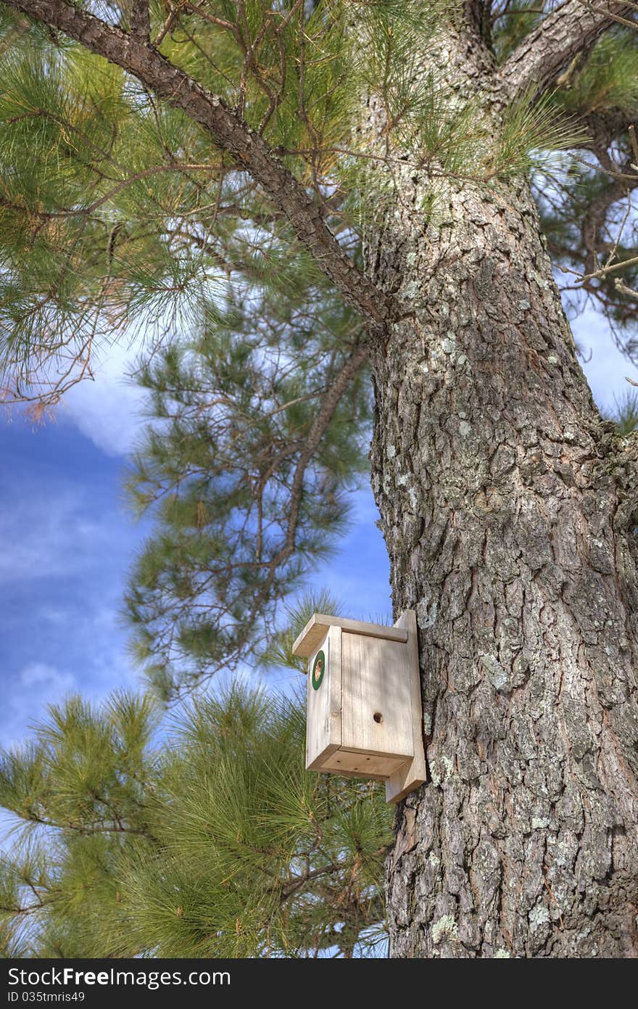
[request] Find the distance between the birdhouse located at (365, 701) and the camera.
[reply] 177 centimetres.
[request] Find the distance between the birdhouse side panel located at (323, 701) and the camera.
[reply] 180 centimetres.
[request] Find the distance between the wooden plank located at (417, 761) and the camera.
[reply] 175 centimetres.
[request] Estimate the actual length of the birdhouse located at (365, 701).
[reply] 29 centimetres.
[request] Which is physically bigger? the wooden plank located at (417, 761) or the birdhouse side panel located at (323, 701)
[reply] The wooden plank.
